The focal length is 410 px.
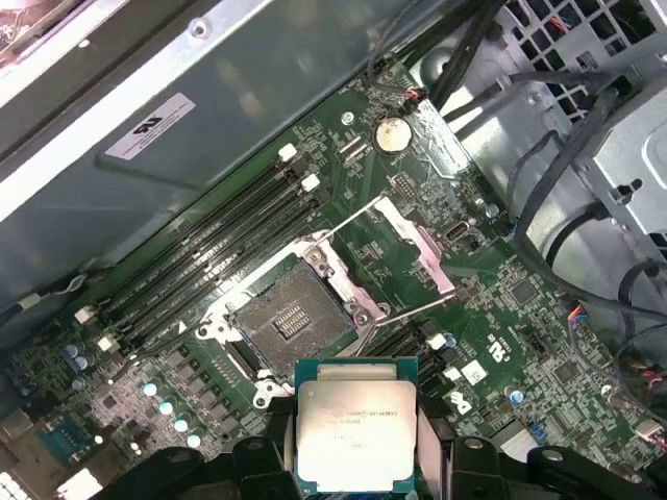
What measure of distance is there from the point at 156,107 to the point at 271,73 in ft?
0.17

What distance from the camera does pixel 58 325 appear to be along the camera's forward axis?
9.90 inches

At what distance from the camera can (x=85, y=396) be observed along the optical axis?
0.840 feet

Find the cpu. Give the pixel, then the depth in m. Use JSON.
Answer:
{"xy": [354, 421], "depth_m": 0.143}

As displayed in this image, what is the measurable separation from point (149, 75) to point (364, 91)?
6.56 inches

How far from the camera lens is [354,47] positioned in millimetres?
199

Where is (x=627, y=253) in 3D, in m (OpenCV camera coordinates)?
(0.192, -0.001, 0.266)

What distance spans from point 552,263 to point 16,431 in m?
0.33

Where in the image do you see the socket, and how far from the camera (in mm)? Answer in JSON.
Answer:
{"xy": [287, 318], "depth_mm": 250}

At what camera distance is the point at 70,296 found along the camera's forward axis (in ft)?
0.80

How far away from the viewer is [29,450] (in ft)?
0.78

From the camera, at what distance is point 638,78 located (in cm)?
18.5

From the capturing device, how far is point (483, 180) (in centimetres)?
24.1

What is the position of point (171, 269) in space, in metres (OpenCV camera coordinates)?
(-0.097, 0.008, 0.247)

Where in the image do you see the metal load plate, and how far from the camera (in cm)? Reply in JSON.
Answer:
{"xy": [417, 245], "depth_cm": 24.7}

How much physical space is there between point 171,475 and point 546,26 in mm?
258

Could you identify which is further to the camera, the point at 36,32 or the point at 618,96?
the point at 36,32

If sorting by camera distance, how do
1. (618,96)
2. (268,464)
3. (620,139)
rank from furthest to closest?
(618,96) > (620,139) > (268,464)

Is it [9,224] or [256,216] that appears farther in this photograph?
[256,216]

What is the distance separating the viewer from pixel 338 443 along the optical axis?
0.473ft
